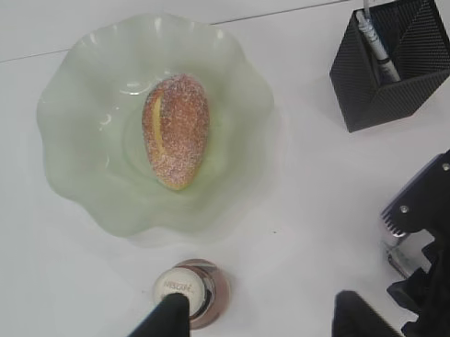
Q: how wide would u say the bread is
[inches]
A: 2.4 inches.
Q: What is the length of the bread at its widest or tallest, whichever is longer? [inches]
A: 4.3 inches.
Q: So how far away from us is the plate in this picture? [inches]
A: 17.6 inches.
